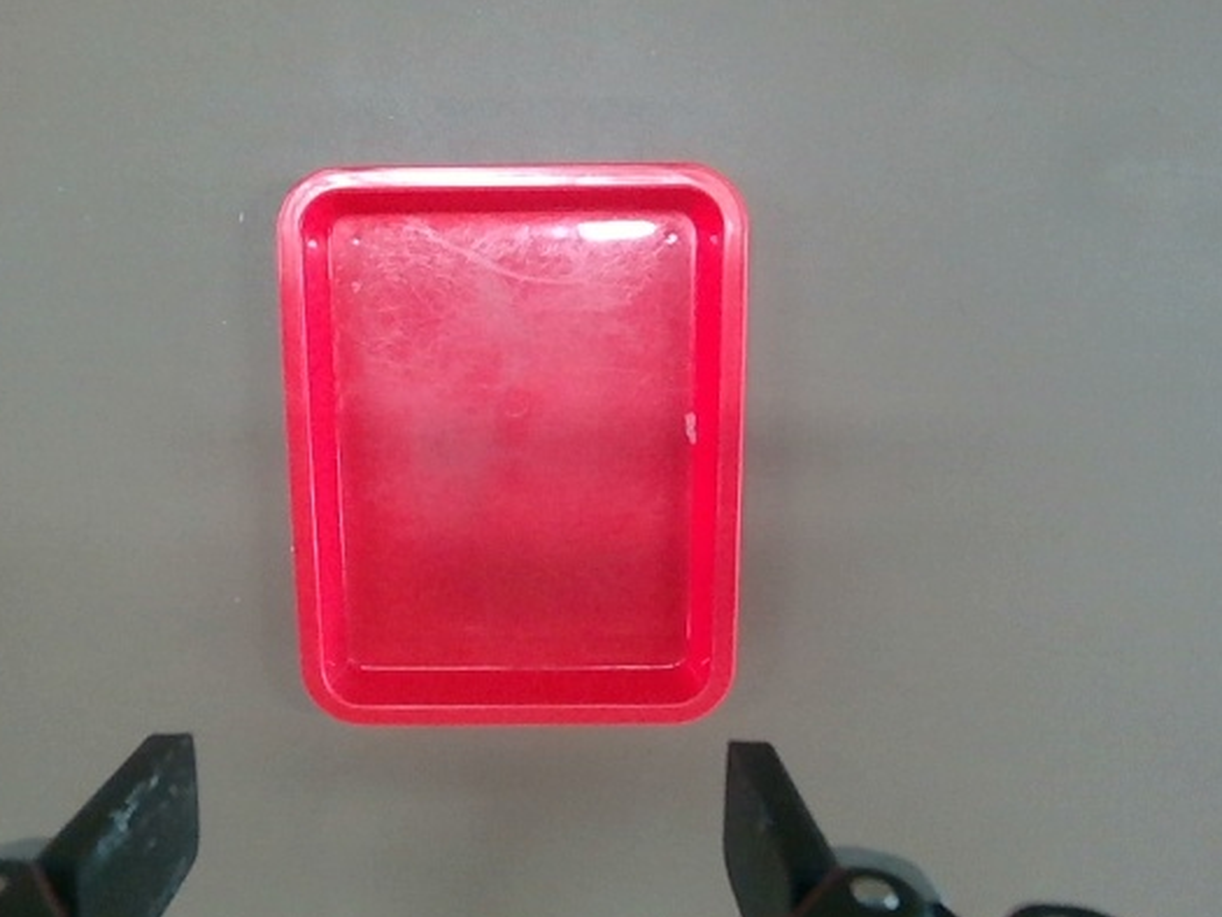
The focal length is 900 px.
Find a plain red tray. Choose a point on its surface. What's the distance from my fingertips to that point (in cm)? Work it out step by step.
Where the fingertips would meet: pixel (470, 759), depth: about 16.4 cm
Plain red tray: pixel (515, 340), depth: about 54.8 cm
Forward = object depth - fingertip depth = 54.8 - 16.4 = 38.4 cm
Right of the fingertips: about 0.2 cm
Down from the fingertips: about -11.5 cm
Straight-line distance = sqrt(forward^2 + right^2 + down^2) = sqrt(38.4^2 + 0.2^2 + (-11.5)^2) = 40.1 cm
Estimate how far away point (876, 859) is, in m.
0.60
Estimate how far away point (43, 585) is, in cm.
57.9
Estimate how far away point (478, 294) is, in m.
0.54
